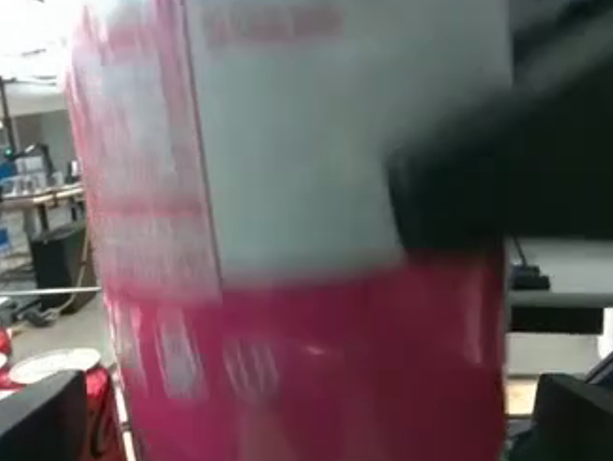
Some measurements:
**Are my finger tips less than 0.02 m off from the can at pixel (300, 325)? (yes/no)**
no

